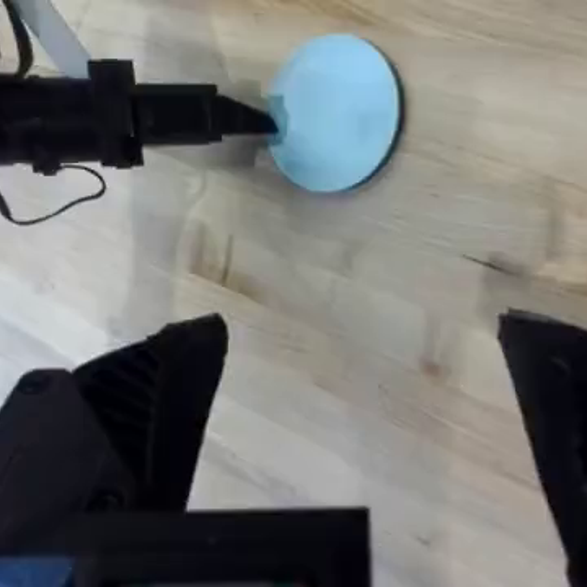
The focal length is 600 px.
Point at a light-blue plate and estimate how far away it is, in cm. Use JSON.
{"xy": [336, 100], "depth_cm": 44.2}
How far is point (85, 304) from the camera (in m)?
0.597
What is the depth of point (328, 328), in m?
0.466
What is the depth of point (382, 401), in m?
0.448
